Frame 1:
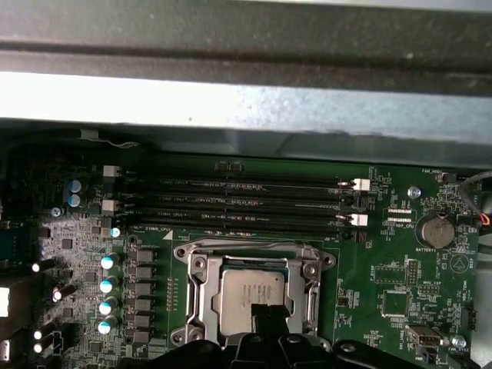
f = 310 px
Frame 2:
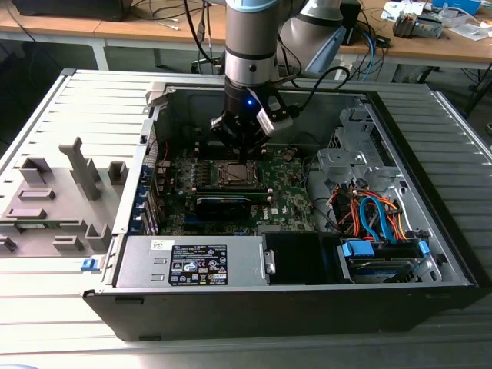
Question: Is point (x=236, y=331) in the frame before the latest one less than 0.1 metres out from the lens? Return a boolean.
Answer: False

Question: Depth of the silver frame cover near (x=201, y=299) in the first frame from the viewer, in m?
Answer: 0.190

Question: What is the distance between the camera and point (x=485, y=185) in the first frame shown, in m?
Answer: 0.210

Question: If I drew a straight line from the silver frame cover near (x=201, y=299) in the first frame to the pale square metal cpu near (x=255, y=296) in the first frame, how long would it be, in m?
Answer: 0.033

